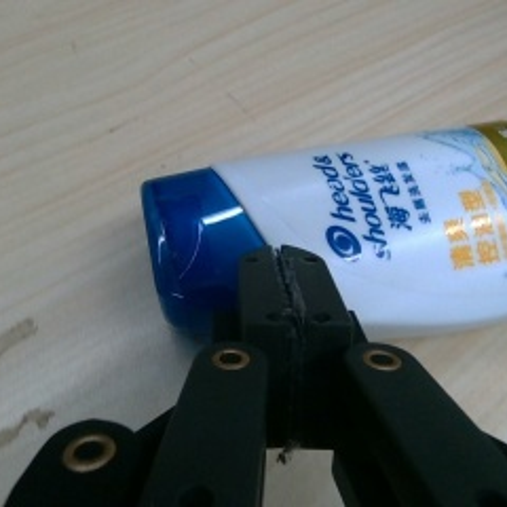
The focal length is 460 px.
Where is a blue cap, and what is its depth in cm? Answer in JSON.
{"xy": [201, 229], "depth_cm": 11.9}
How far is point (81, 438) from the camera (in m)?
0.058
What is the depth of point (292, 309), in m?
0.083
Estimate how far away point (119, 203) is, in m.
0.159
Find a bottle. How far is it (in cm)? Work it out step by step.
Location: (472, 224)
Endpoints: (409, 136), (439, 332)
Apparent size = √((439 − 409)² + (332 − 136)²) = 198 px
Physical size ≈ 5.8 cm
Distance = focal length × physical size / apparent size = 460 × 5.8 / 198 = 13.5 cm
